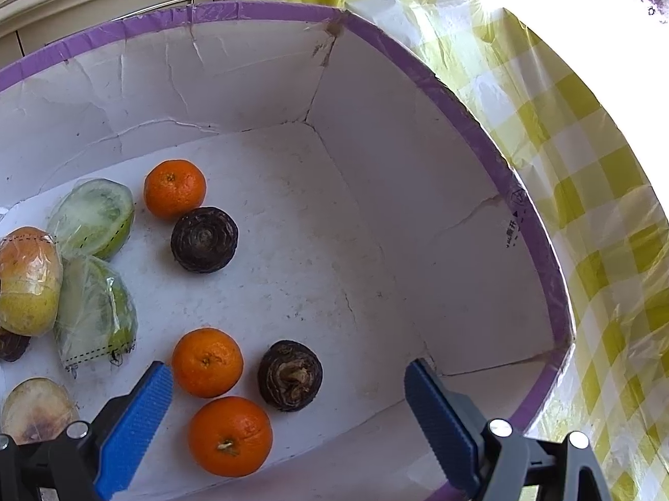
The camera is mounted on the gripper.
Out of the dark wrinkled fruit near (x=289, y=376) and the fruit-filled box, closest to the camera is the dark wrinkled fruit.
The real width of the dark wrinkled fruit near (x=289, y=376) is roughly 36 millimeters.
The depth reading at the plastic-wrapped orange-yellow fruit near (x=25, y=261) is 121 millimeters.
